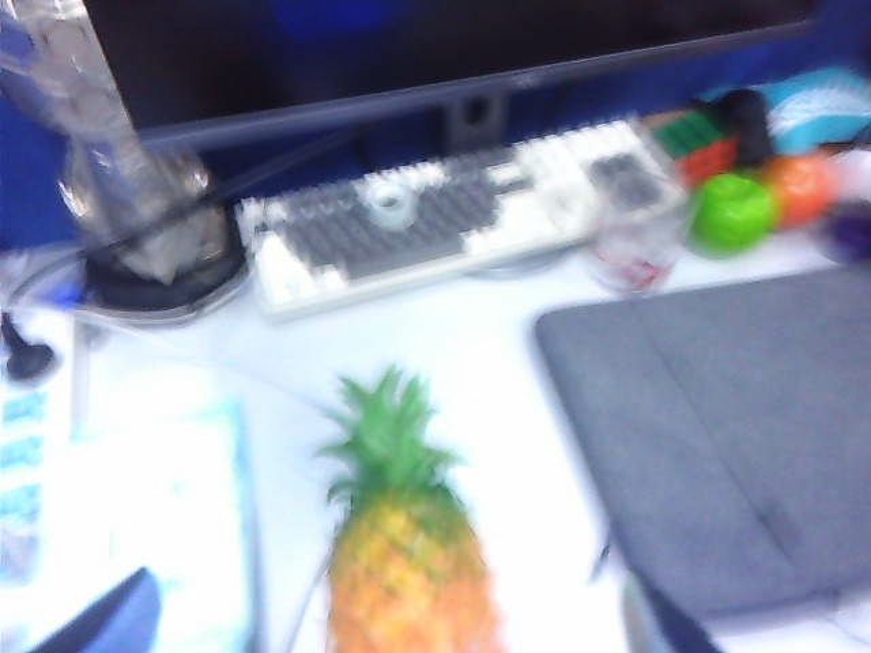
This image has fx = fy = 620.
Shove the pineapple away from the monitor: does it go left or right in this picture?
right
Suppose something hits the monitor on the side next to the pineapple. Does the monitor move right or left in the image?
left
